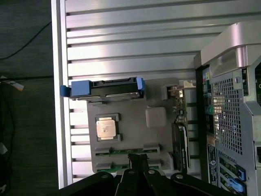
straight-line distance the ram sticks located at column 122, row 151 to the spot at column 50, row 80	3.8 feet
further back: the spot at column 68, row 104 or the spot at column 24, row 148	the spot at column 24, row 148
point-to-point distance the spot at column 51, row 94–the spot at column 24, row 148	1.6 feet
